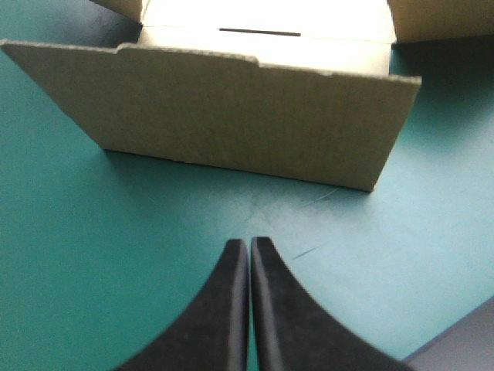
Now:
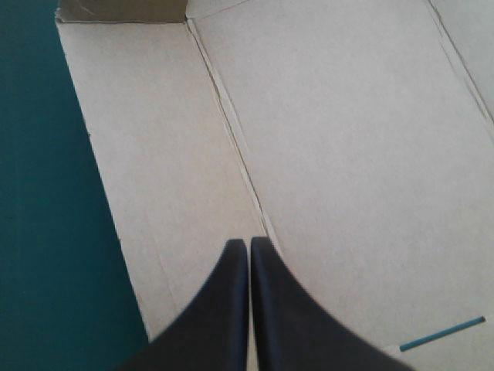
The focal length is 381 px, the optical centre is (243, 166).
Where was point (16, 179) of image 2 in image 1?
out of view
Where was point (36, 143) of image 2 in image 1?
out of view
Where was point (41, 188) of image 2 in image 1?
out of view
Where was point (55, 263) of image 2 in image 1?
out of view
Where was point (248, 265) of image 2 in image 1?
on the gripper
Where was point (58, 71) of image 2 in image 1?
out of view
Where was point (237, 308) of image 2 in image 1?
on the gripper
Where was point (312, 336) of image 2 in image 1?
on the gripper
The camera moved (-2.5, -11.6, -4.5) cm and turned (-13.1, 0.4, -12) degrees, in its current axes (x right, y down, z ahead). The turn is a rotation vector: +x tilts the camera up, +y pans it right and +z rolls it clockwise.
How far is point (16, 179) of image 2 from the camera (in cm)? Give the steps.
In image 1: out of view, so can't triangulate
Depth ≈ 29.3 cm
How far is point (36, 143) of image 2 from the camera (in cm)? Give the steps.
In image 1: out of view, so can't triangulate
Depth ≈ 29.6 cm
